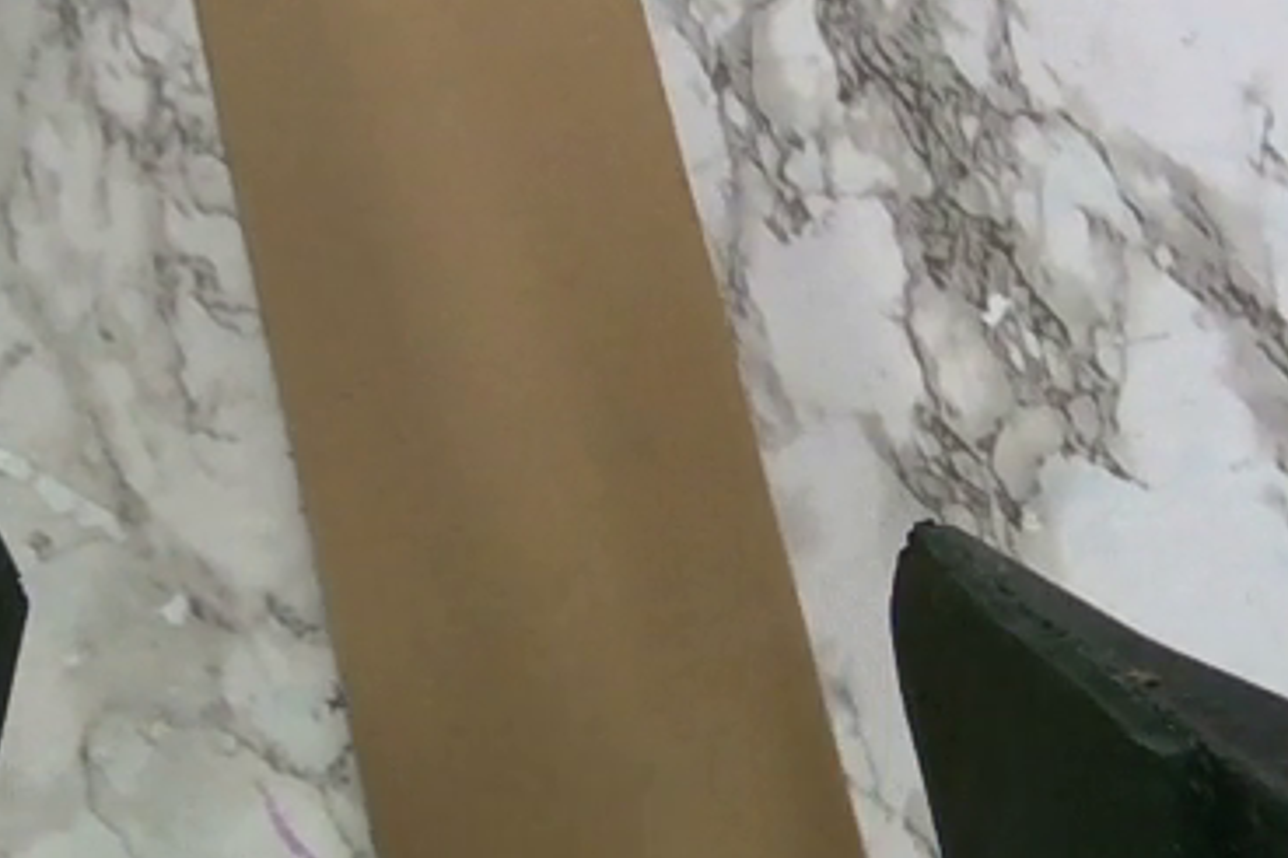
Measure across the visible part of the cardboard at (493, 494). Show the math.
True size ≈ 5.8 cm
Edge pixels: (317, 539), (749, 431)
Size in the image = √((749 - 317)² + (539 - 431)²) = 445 px
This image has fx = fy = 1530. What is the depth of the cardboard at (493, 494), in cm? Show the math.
Depth = focal length × true size / size in the image = 1530 × 5.8 / 445 = 19.9 cm
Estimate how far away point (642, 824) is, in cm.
19.2
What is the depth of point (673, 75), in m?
0.403
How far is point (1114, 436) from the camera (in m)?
0.388
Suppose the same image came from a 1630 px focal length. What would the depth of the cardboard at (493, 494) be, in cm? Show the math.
Depth = focal length × true size / size in the image = 1630 × 5.8 / 445 = 21.2 cm
